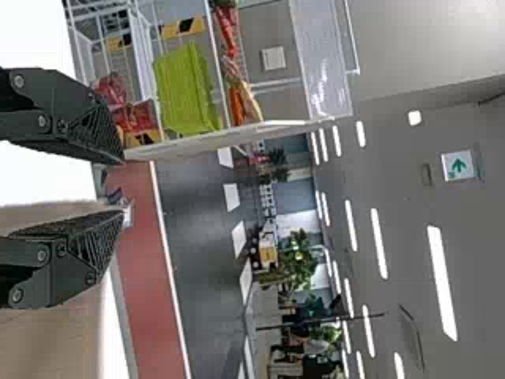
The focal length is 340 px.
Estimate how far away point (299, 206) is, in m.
9.694
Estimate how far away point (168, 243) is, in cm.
311.4
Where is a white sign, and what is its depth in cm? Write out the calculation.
Pixel: (456, 161)
Endpoints: (444, 168), (474, 163)
Size in pixels = √((474 − 444)² + (168 − 163)²) = 30 px
Physical size ≈ 23.2 cm
Distance = focal length × physical size ÷ size in pixels = 340 × 23.2 ÷ 30 = 262.9 cm
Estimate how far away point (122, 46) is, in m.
2.075
